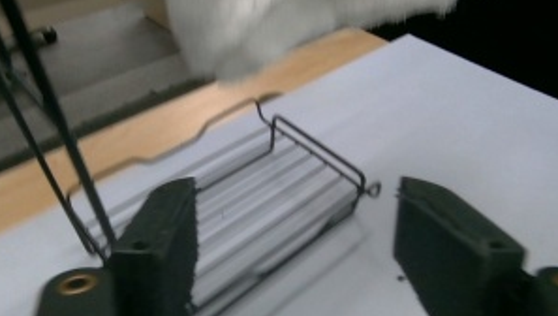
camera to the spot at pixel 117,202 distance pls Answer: The camera is 35.3 cm from the spot at pixel 117,202.
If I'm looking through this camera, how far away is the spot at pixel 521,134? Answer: About 46.3 cm from the camera.
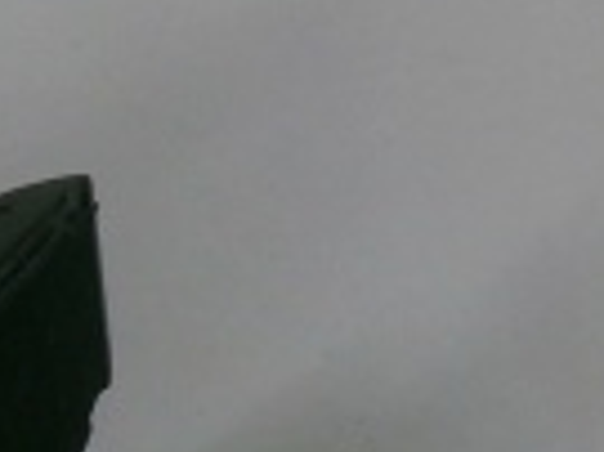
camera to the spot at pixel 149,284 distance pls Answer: The camera is 15.4 cm from the spot at pixel 149,284.
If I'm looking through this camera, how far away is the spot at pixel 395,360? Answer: About 14.6 cm from the camera.
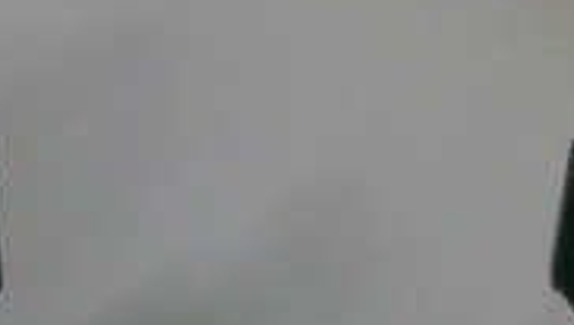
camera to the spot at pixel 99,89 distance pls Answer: The camera is 17.0 cm from the spot at pixel 99,89.
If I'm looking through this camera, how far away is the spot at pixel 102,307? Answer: About 13.8 cm from the camera.
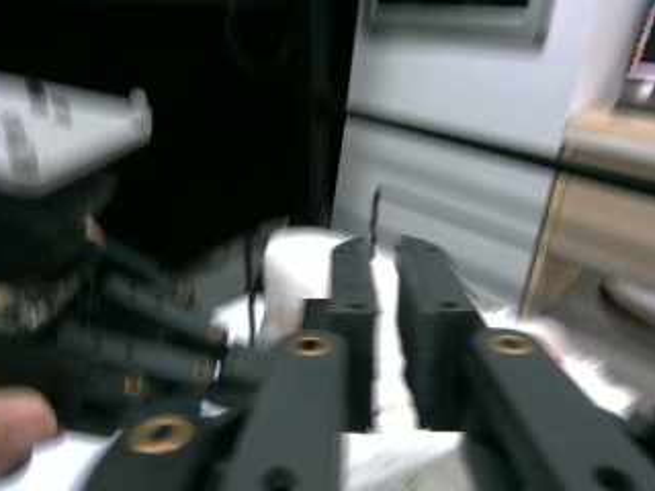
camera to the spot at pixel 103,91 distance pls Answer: The camera is 119.2 cm from the spot at pixel 103,91.
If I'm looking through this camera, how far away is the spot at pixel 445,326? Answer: About 7.6 cm from the camera.
